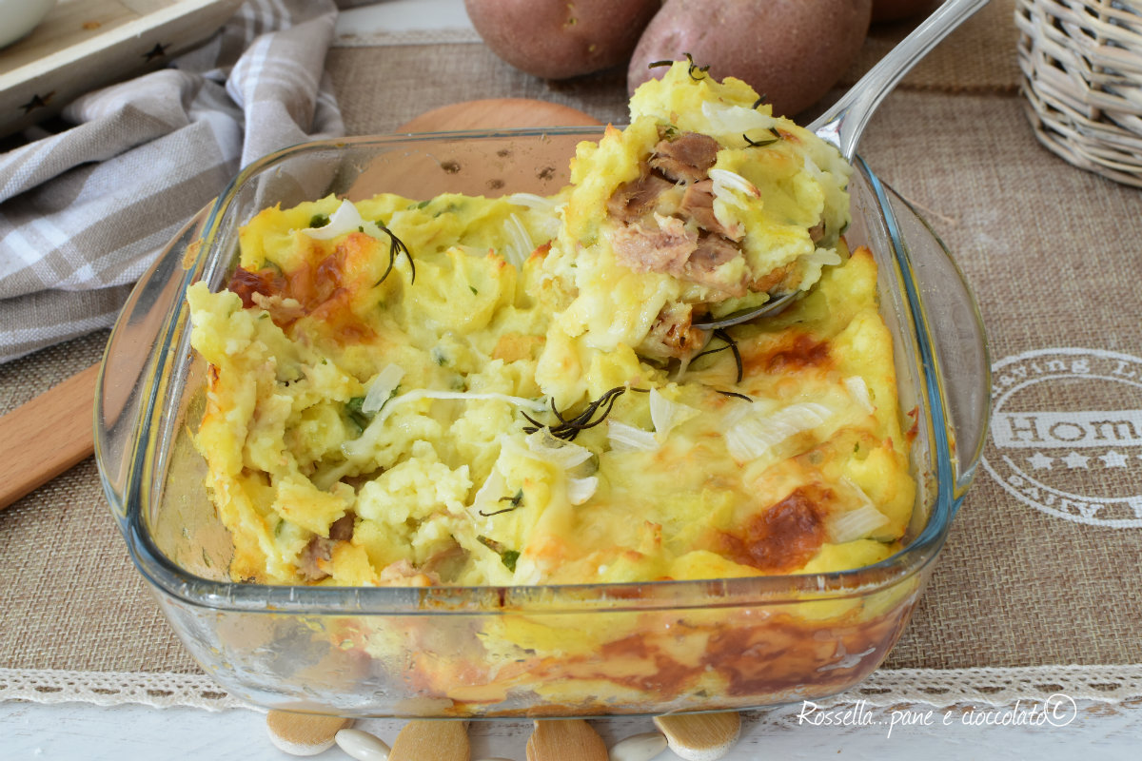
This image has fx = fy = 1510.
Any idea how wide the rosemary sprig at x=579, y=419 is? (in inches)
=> 0.5 in
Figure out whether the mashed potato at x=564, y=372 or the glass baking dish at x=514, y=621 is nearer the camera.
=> the glass baking dish
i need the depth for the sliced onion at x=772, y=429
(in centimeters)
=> 42.9 cm
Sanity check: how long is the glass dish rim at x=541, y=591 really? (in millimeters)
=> 218 mm
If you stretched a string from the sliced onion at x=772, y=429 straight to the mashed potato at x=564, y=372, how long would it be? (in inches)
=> 2.5 in
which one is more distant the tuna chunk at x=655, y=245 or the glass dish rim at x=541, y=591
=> the tuna chunk
